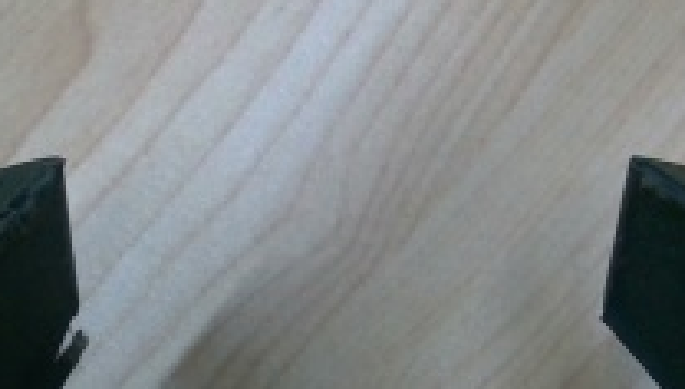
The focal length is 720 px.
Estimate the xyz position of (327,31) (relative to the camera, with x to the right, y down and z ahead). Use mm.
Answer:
(-3, -31, 138)

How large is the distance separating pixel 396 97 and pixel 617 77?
0.126 ft

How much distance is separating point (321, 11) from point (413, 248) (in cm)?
5.1

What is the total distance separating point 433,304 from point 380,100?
0.039 m

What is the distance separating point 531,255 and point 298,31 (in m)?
0.060

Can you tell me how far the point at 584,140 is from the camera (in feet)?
0.410

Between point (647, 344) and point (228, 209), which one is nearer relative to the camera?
point (647, 344)

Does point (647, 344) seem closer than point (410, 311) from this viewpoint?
Yes

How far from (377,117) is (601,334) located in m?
0.052

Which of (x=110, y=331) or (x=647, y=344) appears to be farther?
(x=110, y=331)

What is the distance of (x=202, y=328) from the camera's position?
117mm

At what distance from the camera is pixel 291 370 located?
4.47 inches

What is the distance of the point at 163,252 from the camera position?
123 mm

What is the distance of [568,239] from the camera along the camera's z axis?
0.388 ft

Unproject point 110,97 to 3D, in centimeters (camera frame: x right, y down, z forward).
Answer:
(-4.5, -1.9, 13.6)

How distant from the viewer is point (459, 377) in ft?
0.365

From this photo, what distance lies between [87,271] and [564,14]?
98 mm

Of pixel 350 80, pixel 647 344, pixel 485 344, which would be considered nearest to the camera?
pixel 647 344

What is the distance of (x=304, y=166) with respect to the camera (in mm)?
127

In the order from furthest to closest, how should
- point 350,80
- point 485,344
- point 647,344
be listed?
point 350,80, point 485,344, point 647,344

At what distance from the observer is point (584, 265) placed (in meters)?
0.117

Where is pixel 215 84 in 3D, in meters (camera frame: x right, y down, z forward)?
(-0.024, -0.021, 0.135)

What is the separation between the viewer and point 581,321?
11.3 centimetres
